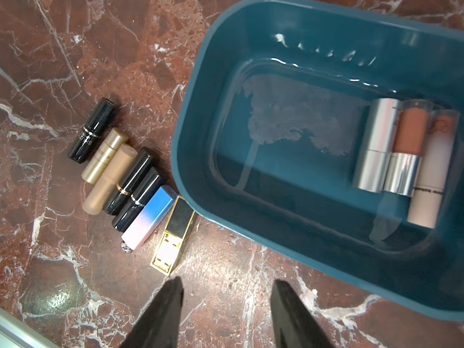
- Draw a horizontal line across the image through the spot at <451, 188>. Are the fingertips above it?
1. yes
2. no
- 2
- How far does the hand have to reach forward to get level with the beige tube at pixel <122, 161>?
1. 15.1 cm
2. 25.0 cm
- 1
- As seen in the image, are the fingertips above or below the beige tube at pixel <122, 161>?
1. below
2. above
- 1
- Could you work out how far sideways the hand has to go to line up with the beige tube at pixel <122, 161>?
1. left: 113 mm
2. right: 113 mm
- 1
